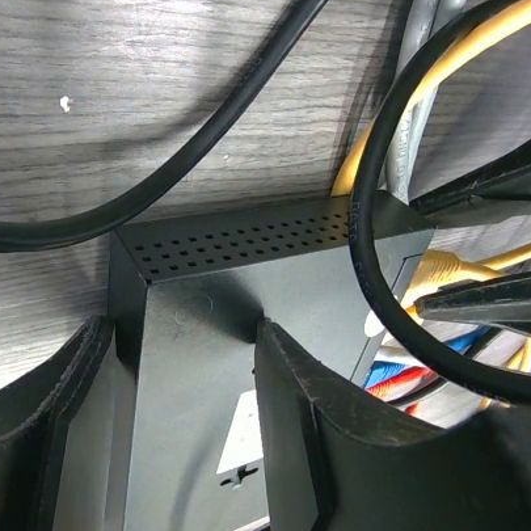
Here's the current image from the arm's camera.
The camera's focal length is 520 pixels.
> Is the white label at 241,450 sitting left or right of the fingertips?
The answer is right.
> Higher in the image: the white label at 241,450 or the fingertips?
The fingertips are higher in the image.
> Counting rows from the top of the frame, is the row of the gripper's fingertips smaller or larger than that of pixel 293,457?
The row number is smaller for the gripper's fingertips.
